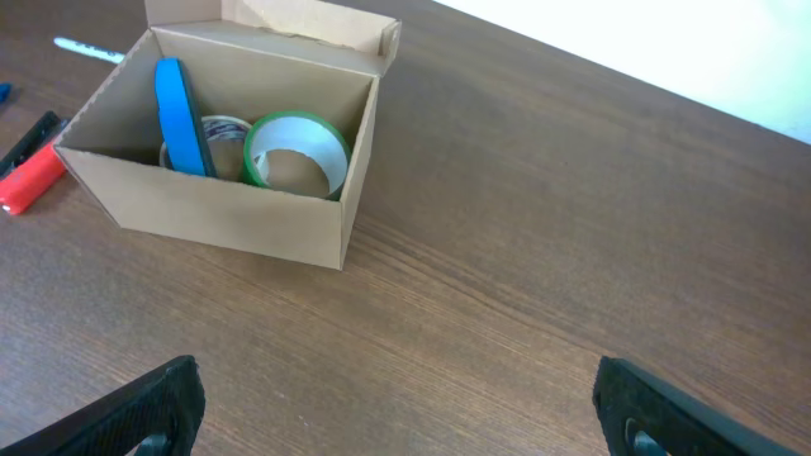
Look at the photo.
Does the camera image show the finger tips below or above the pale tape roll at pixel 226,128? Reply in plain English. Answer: In the camera image, the finger tips are below the pale tape roll at pixel 226,128.
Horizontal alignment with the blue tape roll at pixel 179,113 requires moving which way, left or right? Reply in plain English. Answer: The side of the gripper that the blue tape roll at pixel 179,113 is on is the left.
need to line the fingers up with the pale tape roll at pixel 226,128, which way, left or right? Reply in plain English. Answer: Horizontally, the pale tape roll at pixel 226,128 is offset from the gripper to the left.
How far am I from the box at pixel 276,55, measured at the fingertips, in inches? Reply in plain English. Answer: Measured from the fingertips, the box at pixel 276,55 is 12.5 inches away.
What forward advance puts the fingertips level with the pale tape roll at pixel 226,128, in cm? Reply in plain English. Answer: The gripper's remaining advance to be level with the pale tape roll at pixel 226,128 is 32.4 centimetres.
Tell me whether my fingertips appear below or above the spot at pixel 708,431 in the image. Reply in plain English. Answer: The fingertips appear above the spot at pixel 708,431 in the image.
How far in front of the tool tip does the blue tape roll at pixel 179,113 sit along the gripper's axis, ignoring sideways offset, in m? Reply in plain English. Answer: The approach-axis offset between the TCP and the blue tape roll at pixel 179,113 is 0.253 metres.
